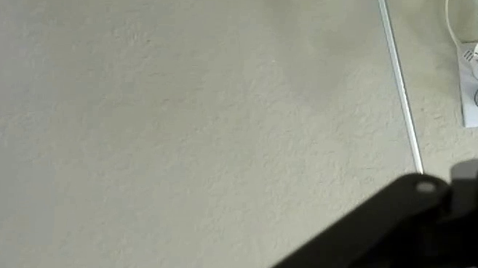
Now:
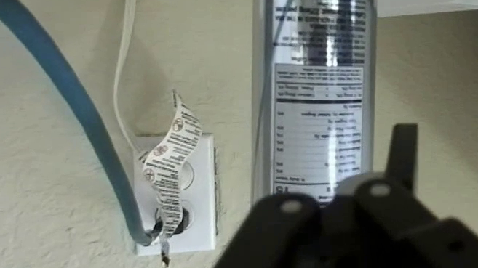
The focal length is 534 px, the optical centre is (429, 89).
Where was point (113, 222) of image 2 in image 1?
[448, 104]
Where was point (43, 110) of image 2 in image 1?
[402, 30]
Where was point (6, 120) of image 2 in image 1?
[383, 38]
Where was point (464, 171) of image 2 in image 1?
out of view
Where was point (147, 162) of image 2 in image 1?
[475, 51]
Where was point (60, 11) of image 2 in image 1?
out of view
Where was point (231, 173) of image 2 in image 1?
out of view
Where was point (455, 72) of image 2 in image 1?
out of view
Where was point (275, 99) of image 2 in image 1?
out of view
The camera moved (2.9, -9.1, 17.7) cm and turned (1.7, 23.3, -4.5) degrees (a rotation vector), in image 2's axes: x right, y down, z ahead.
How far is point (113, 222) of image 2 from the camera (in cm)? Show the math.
Same point in image 1: (448, 104)
Lens distortion: small
With the camera's turn undone = (448, 104) rotated by (-1.7, -23.3, 4.5) degrees = (219, 114)
Disparity in y = 114 − 222 = -108 px
Pixels from centre = 114 − 89 = 25 px
Depth = (focal length × move down − pixels from centre × move ahead) / disparity = (534 × (-9.1) − 25 × 17.7) / (-108) = (-4859.4 − 442.5) / (-108) = -5301.9 / (-108) = 49.1 cm
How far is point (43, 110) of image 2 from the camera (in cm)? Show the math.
Same point in image 1: (402, 30)
Lens distortion: small
With the camera's turn undone = (402, 30) rotated by (-1.7, -23.3, 4.5) degrees = (172, 29)
Disparity in x = 172 − 43 = 129 px
Pixels from centre = 172 − 429 = -257 px
Depth = (focal length × move right − pixels from centre × move ahead) / disparity = (534 × 2.9 − (-257) × 17.7) / 129 = (1548.6 − (-4548.9)) / 129 = 6097.5 / 129 = 47.3 cm
